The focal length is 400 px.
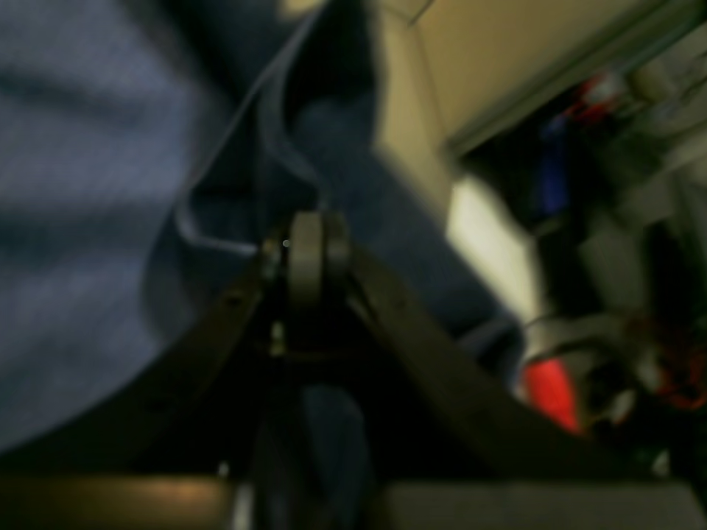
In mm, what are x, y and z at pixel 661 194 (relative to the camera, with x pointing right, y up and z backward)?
(448, 103, -635)

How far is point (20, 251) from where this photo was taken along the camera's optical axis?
109 millimetres

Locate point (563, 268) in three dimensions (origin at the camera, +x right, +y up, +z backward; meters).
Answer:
(0.160, -0.003, -0.328)

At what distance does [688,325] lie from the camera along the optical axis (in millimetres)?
429

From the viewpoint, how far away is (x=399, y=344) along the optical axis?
2.71 inches

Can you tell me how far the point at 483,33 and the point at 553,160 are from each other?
0.143m

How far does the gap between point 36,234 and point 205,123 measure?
0.265 ft

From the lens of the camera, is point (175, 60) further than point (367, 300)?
Yes

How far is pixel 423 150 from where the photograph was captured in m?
0.279

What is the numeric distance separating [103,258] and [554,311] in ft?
1.011

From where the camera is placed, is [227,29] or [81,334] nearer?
[81,334]

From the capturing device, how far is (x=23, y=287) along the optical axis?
0.352ft

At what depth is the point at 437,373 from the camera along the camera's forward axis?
0.064 meters

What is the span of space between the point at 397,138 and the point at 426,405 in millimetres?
226

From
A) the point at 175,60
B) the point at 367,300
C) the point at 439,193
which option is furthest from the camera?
the point at 439,193

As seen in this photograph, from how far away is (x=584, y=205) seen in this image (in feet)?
1.241

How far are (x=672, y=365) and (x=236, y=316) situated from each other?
462 millimetres

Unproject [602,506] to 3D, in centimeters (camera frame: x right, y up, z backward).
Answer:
(2.3, -2.3, -4.0)

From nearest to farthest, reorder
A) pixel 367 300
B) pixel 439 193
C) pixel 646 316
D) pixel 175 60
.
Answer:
pixel 367 300 → pixel 175 60 → pixel 439 193 → pixel 646 316

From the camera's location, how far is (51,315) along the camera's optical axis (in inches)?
4.34

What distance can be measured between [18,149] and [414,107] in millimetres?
237

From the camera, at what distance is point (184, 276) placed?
5.49 inches

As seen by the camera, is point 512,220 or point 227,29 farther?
point 512,220
